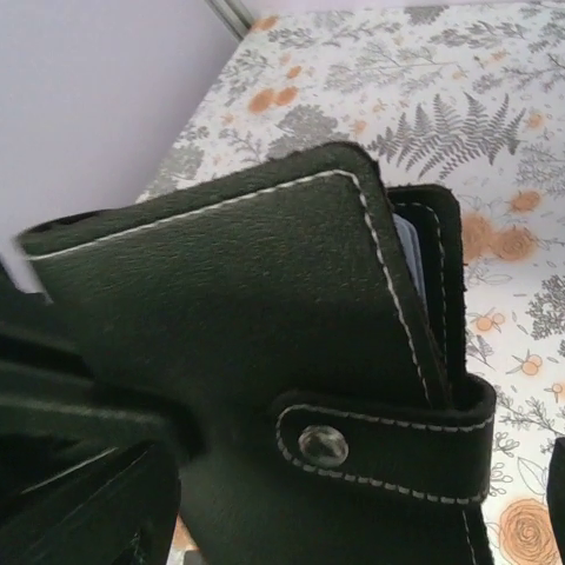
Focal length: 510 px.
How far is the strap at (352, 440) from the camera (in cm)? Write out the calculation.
Real size ≈ 4.0 cm
Edges: (276, 440), (491, 440)
Size in pixels = 491 - 276 = 215 px
Distance from the camera = focal length × real size / size in pixels = 510 × 4.0 / 215 = 9.5 cm
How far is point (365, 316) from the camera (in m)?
0.08
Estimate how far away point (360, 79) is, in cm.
56.7
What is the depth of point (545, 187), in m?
0.40
